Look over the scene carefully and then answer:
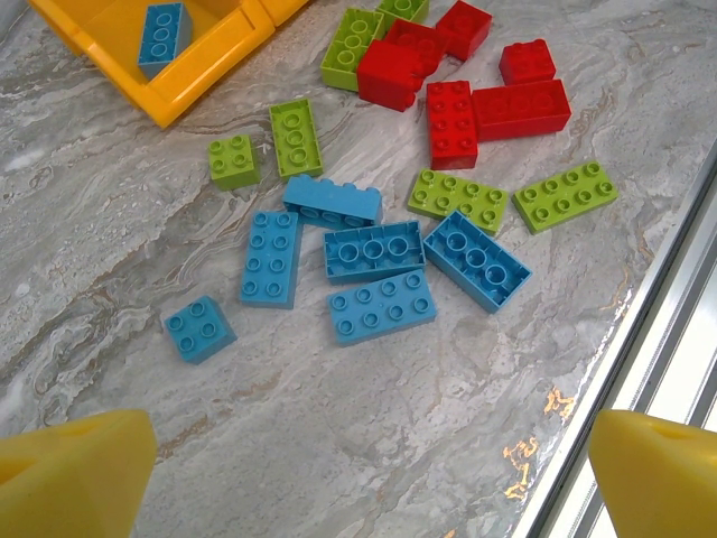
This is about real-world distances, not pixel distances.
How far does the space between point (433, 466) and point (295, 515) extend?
8.6cm

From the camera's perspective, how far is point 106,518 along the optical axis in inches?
3.11

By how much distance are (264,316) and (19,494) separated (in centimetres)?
23.9

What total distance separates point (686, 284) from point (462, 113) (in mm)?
188

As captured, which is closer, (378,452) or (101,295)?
(378,452)

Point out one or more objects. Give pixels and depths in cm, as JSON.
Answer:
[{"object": "aluminium rail", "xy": [661, 325], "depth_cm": 27.8}]

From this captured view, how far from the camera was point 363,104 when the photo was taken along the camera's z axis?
0.347 metres

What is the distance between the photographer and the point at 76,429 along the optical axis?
0.263ft

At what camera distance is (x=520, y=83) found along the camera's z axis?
325 mm

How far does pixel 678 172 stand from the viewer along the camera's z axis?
30.8 centimetres

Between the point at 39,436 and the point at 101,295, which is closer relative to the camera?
the point at 39,436

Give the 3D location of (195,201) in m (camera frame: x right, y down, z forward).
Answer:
(-0.127, -0.052, 0.331)

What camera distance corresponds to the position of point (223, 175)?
315mm

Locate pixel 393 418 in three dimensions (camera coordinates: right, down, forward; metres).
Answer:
(0.018, 0.092, 0.271)

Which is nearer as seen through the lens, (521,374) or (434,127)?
(521,374)

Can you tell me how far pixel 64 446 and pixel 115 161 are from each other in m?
0.334

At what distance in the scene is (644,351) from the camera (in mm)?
274

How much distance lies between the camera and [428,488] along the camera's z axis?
0.257m
